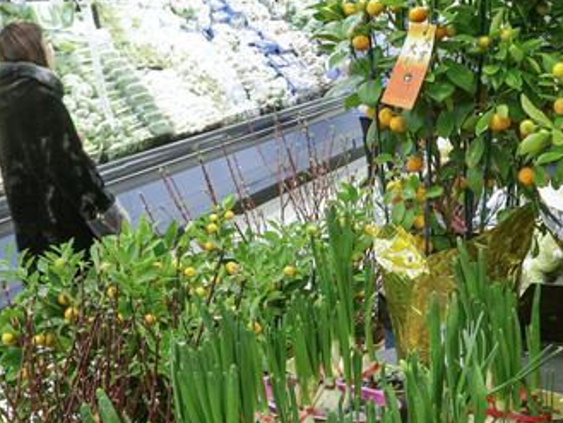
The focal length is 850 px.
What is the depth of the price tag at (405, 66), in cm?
139.1
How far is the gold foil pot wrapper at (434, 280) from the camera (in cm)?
158.8
